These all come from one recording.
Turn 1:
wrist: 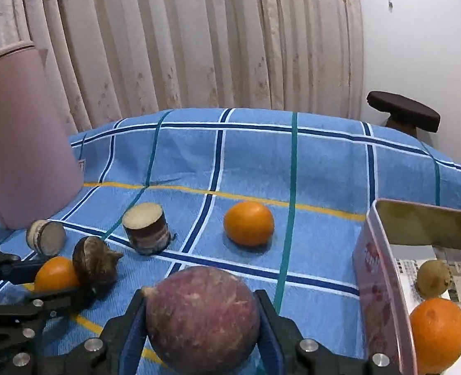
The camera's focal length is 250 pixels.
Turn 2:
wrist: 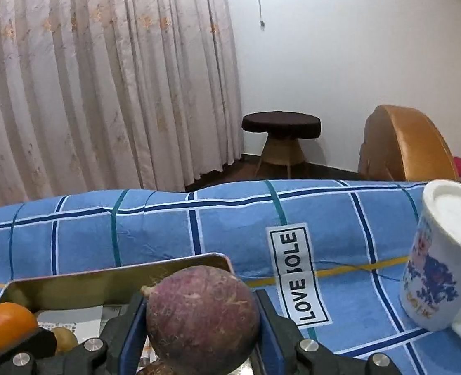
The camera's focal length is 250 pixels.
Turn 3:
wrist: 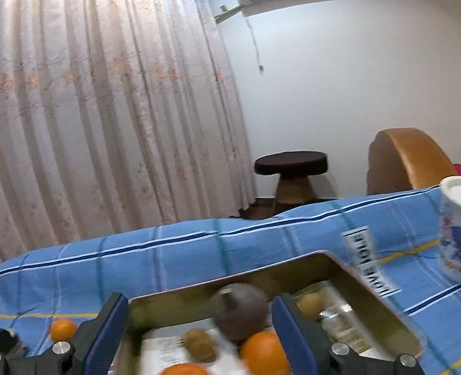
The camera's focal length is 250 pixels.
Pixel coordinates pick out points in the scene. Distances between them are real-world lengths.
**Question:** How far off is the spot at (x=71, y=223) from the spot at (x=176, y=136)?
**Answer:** about 897 mm

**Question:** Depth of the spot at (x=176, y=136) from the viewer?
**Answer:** about 1633 mm

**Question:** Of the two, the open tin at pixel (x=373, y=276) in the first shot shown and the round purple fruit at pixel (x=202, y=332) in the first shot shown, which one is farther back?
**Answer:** the open tin

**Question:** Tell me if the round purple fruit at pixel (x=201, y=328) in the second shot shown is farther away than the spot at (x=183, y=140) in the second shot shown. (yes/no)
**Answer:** no

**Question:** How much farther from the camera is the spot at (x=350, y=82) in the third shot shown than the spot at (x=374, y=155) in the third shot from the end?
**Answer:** 1761 mm

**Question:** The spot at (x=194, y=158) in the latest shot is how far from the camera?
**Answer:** about 1796 mm

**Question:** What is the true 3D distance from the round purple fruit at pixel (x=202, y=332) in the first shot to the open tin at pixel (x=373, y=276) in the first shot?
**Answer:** about 115 mm

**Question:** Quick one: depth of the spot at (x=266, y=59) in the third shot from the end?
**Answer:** about 1178 mm

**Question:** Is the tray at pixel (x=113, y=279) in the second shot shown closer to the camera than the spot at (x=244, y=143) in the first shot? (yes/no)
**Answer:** yes

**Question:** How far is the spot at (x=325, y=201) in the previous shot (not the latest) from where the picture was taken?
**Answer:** about 223 mm

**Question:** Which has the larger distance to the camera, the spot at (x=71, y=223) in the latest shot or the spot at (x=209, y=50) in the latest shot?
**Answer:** the spot at (x=209, y=50) in the latest shot

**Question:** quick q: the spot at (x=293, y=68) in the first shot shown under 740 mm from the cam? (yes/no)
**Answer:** no

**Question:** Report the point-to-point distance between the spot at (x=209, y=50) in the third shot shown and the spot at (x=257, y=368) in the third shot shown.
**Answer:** about 2359 mm

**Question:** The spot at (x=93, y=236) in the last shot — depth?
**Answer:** about 1093 mm

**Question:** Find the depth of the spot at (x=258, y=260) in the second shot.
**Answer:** about 204 mm

